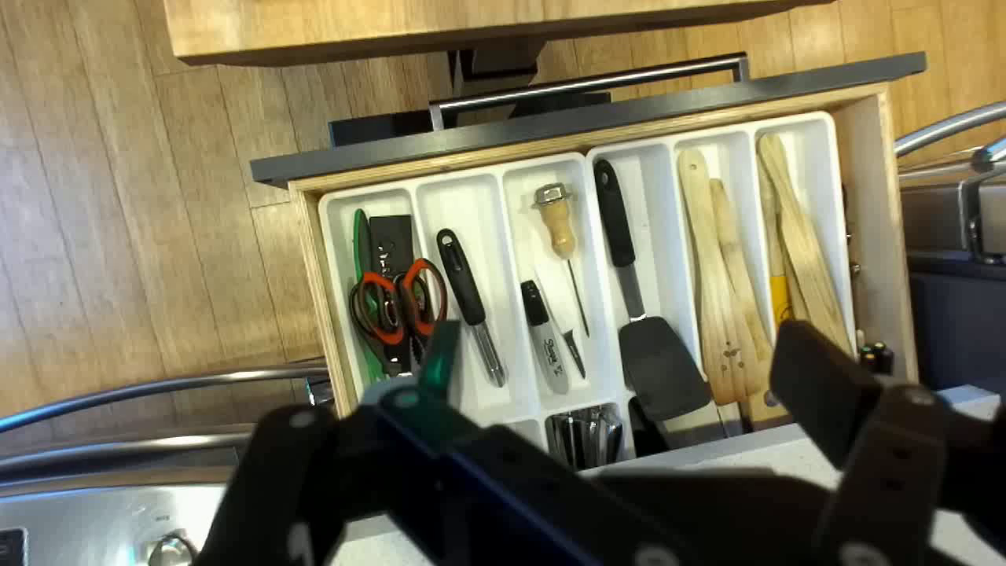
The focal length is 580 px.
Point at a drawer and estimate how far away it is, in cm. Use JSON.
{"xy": [456, 156], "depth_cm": 59.3}
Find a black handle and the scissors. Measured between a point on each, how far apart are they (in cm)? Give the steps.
Black handle: pixel (449, 244), depth ≈ 63.6 cm
Scissors: pixel (396, 325), depth ≈ 60.8 cm
Gap in the image plane ≈ 10.1 cm
Depth gap = 63.6 - 60.8 = 2.8 cm
Distance = √(gap in the image plane² + depth gap²) = √(10.1² + 2.8²) = 10.5 cm
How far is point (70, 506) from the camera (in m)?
0.75
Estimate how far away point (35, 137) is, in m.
1.29
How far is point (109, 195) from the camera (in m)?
1.31
